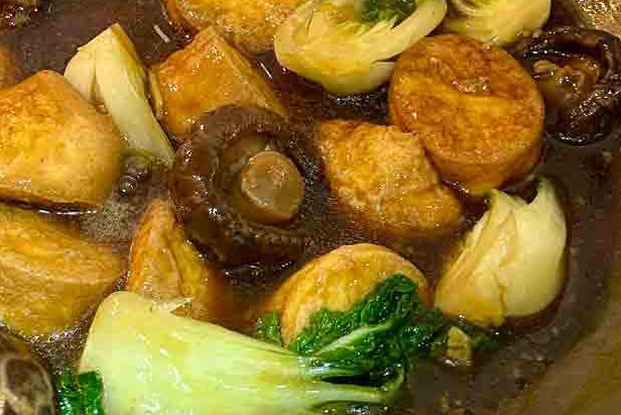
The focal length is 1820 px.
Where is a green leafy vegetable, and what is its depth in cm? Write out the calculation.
Location: (254, 371)
Edge pixels: (57, 390), (496, 341)
Span in the image = sqrt((496 - 57)^2 + (390 - 341)^2) = 442 px
Actual span ≈ 11.5 cm
Distance from the camera = focal length * actual span / span in the image = 1820 * 11.5 / 442 = 47.4 cm
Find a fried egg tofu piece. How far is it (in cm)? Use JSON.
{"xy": [31, 145], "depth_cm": 51.8}
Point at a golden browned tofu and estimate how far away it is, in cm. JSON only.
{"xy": [23, 270], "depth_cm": 49.5}
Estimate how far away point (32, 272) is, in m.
0.495
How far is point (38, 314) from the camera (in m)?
0.495
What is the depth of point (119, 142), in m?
0.535
